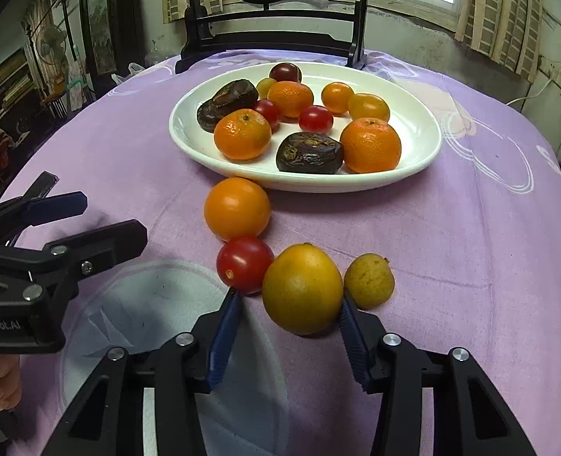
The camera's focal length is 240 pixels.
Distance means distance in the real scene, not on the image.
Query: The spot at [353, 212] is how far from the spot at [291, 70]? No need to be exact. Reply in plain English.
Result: About 8 inches, straight-line.
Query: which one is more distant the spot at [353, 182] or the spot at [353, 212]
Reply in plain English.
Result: I think the spot at [353, 212].
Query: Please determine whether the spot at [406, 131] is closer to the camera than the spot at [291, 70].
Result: yes
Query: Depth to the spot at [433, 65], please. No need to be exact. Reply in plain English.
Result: Roughly 26 inches from the viewpoint.
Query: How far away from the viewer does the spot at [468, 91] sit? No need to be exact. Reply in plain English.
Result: Depth: 12 inches.
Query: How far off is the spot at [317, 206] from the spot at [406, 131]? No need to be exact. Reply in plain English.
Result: Estimated: 5 inches.
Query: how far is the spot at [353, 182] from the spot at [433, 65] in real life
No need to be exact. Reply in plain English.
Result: Straight line: 39 inches.
